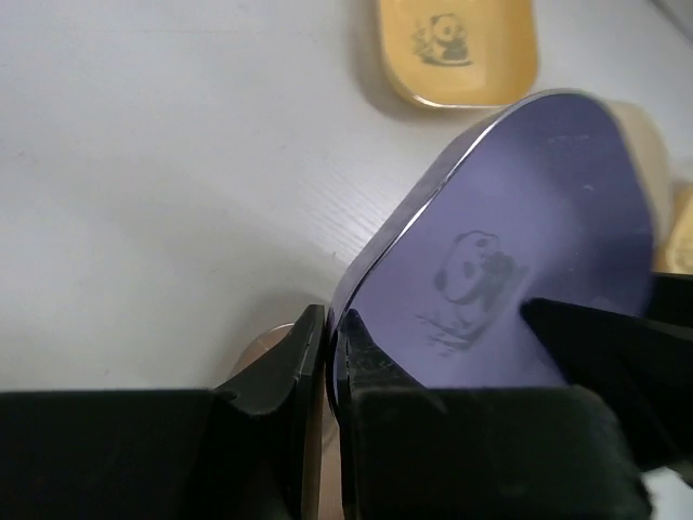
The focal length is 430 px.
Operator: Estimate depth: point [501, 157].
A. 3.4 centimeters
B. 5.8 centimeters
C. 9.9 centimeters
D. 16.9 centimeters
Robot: D
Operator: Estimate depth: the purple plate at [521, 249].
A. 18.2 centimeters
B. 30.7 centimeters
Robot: A
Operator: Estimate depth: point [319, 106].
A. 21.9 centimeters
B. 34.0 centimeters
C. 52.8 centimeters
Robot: B
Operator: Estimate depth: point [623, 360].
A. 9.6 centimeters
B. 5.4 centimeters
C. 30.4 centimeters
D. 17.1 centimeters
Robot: D
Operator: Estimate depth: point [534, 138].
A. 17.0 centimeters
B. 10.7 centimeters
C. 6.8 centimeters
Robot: A
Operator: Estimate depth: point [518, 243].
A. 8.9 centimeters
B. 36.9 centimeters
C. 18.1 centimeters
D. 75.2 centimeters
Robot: C
